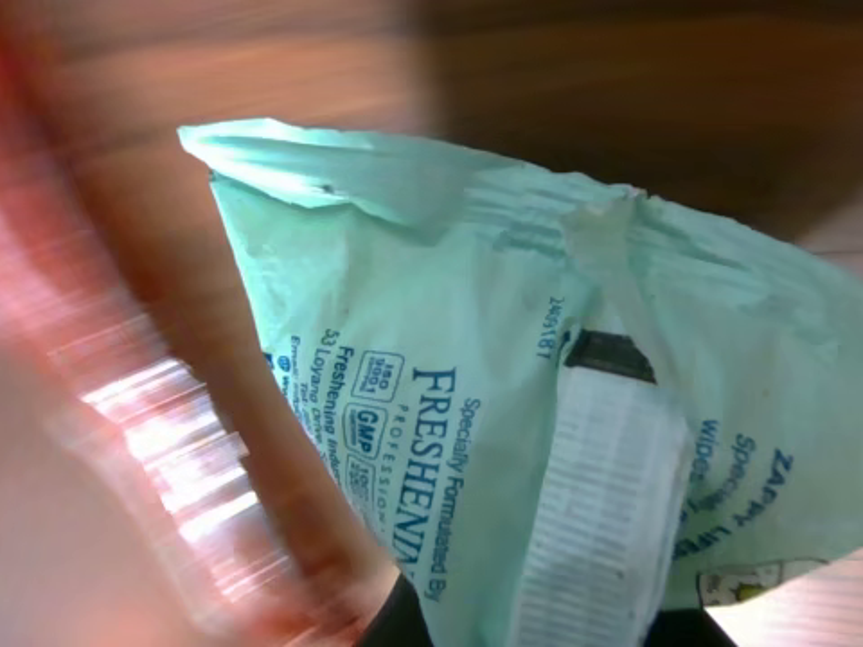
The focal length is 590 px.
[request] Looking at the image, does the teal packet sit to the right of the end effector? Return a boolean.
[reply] True
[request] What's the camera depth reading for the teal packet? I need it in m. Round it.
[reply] 0.06
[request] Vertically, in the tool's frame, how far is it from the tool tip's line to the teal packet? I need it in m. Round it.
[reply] up by 0.04
